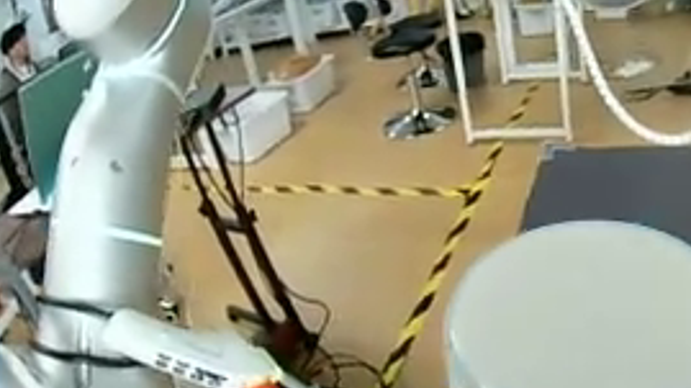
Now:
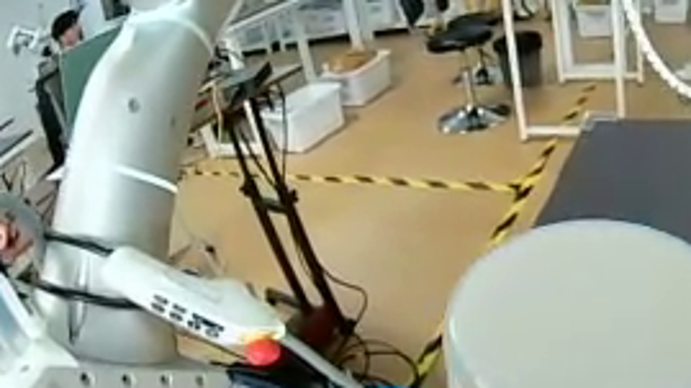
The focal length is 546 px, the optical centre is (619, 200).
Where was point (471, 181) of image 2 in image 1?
[420, 187]
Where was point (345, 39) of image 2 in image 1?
[288, 44]
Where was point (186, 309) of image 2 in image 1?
[188, 364]
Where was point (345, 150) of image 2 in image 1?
[293, 158]
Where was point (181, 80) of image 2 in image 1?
[157, 136]
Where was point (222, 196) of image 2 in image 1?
[179, 215]
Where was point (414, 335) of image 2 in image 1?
[378, 345]
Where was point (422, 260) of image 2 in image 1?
[378, 270]
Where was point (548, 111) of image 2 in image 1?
[493, 113]
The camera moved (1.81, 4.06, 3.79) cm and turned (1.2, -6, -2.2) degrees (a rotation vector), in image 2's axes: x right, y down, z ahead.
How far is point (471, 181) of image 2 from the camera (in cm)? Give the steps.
In image 1: (420, 187)
Lens distortion: too large to triangulate
Estimated depth ≈ 201.5 cm
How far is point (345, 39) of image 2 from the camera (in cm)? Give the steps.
In image 1: (288, 44)
Lens distortion: too large to triangulate
Estimated depth ≈ 412.9 cm
